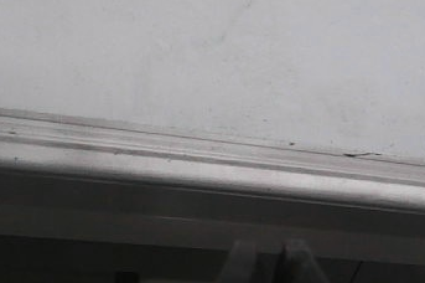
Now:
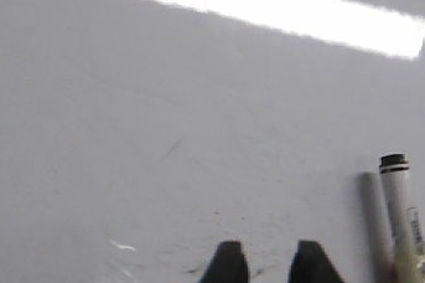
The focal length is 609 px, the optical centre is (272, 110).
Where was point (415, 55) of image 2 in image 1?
out of view
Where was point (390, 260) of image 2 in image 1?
out of view
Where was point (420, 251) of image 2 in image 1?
out of view
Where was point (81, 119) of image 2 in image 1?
out of view
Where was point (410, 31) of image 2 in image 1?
out of view
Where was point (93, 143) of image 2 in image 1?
out of view
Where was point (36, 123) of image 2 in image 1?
out of view
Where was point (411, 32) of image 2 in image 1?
out of view
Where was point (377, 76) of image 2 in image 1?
out of view
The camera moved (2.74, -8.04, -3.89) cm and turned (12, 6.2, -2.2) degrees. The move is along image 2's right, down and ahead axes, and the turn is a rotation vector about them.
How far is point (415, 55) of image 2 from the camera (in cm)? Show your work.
In image 1: out of view, so can't triangulate
Depth by eye ≈ 35.5 cm
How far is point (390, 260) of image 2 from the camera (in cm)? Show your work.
In image 1: out of view, so can't triangulate
Depth by eye ≈ 32.1 cm
